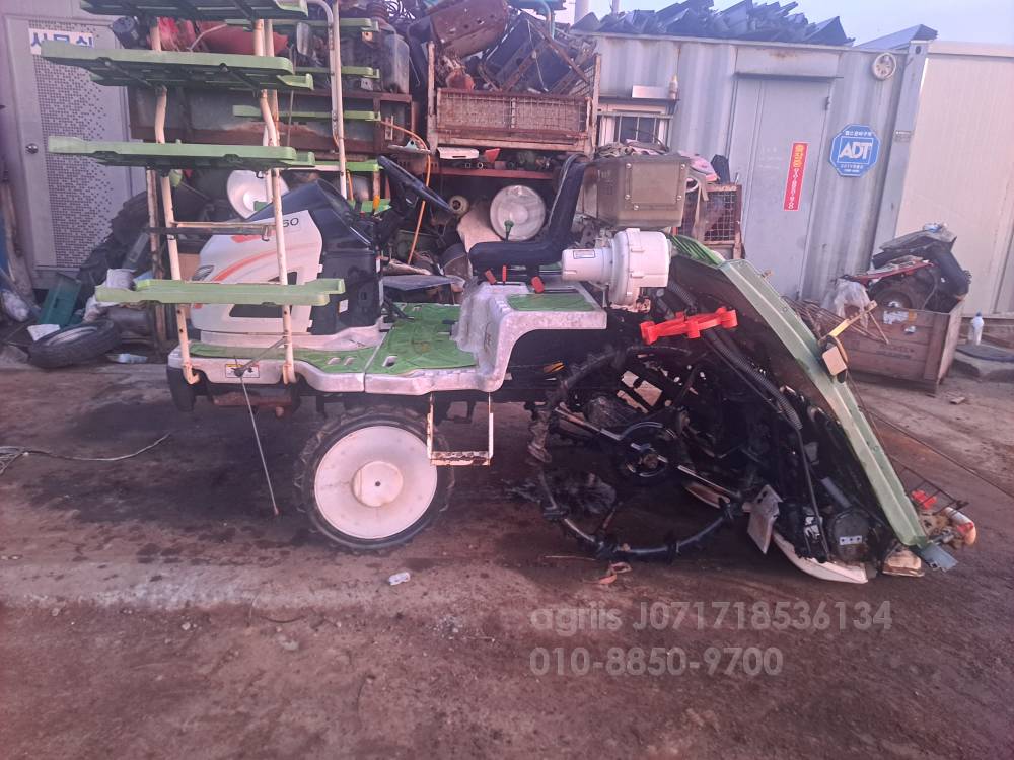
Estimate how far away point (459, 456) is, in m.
2.84
